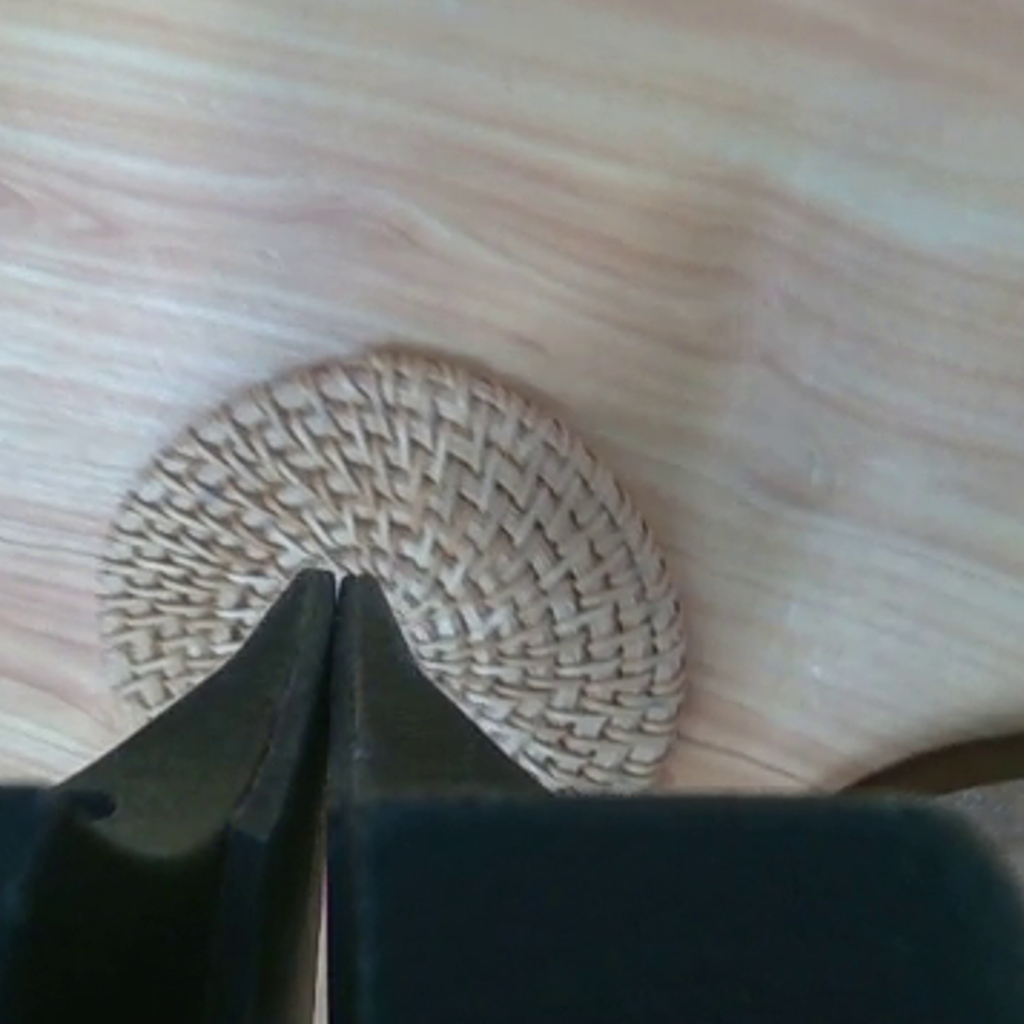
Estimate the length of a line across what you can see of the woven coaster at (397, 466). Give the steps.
Actual size ≈ 9.2 cm
Edge pixels: (125, 503), (678, 607)
Apparent size = √((678 − 125)² + (607 − 503)²) = 563 px
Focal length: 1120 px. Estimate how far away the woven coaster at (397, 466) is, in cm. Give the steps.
Depth = focal length × actual size ÷ apparent size = 1120 × 9.2 ÷ 563 = 18.3 cm
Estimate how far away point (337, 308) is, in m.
0.175
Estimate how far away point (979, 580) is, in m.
0.164
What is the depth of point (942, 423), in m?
0.159
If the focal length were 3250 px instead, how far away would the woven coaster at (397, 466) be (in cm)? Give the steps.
Depth = focal length × actual size ÷ apparent size = 3250 × 9.2 ÷ 563 = 53.1 cm
